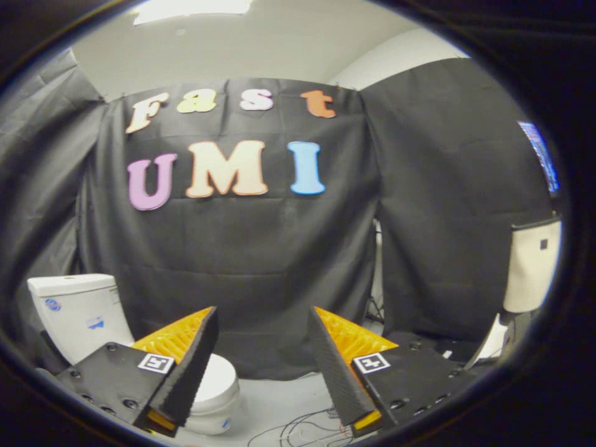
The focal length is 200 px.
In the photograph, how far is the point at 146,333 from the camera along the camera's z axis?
65.7cm

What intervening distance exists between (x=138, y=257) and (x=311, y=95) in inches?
52.73

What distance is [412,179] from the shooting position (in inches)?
32.26

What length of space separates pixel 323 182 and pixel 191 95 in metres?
0.93

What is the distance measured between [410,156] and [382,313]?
0.98m

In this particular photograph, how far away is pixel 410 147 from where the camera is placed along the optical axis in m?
0.80

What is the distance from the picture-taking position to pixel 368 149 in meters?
0.98

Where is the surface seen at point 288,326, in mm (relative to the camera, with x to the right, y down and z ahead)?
(-28, 526, 799)

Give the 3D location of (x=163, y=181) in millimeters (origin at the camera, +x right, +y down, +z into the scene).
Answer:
(-595, -227, 754)

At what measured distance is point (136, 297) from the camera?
0.68 m

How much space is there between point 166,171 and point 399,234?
1.13 meters

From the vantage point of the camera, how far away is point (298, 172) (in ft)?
2.86

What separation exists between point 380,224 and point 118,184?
1362 mm

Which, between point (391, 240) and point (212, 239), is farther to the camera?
point (391, 240)

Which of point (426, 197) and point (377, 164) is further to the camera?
point (377, 164)

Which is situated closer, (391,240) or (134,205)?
(134,205)

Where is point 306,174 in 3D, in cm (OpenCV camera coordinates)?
(4.1, -24.6, 87.7)

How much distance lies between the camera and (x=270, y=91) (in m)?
0.91

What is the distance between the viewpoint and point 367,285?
3.000 ft

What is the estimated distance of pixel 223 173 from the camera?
0.80 metres

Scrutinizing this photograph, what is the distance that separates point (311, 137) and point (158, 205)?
2.632ft
